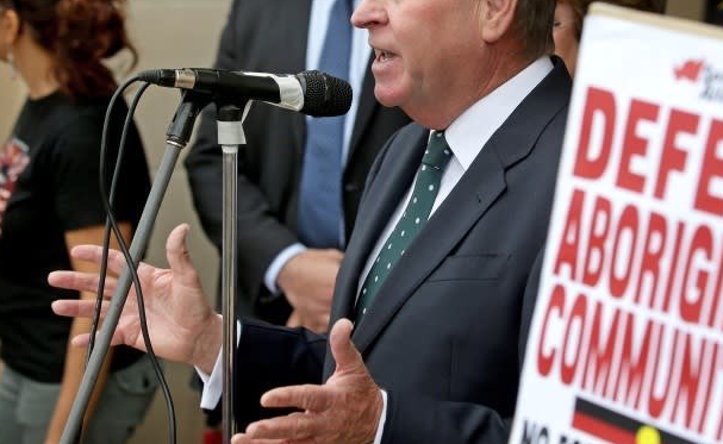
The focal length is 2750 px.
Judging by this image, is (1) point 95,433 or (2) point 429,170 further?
(1) point 95,433

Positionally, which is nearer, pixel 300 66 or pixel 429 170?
pixel 429 170

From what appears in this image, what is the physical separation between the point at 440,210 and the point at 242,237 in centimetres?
252

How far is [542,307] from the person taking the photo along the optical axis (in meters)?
3.14

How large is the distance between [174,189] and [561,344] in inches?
224

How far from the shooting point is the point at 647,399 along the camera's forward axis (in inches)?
117

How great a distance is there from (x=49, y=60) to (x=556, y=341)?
12.8ft

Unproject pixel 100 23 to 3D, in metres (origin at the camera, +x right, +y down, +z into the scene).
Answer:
(-0.65, -0.49, 6.84)

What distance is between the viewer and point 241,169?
23.0 ft

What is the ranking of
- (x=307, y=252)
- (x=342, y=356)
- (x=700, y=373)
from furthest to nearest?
(x=307, y=252) → (x=342, y=356) → (x=700, y=373)

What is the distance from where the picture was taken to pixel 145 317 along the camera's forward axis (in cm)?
409

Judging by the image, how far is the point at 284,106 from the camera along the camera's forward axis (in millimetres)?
3921

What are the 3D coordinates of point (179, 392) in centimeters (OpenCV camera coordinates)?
(-60, 56, 905)

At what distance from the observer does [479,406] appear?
4.01m

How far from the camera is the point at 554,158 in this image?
425 centimetres

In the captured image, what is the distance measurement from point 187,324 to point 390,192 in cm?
70

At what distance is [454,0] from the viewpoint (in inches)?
177

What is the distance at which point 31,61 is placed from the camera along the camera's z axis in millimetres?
6899

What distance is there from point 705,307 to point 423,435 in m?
1.06

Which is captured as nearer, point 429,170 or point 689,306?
point 689,306

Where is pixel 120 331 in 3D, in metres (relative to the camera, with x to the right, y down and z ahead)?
(-0.37, 0.17, 4.25)

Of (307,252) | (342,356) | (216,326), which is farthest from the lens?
(307,252)

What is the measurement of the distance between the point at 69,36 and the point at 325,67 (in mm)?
636
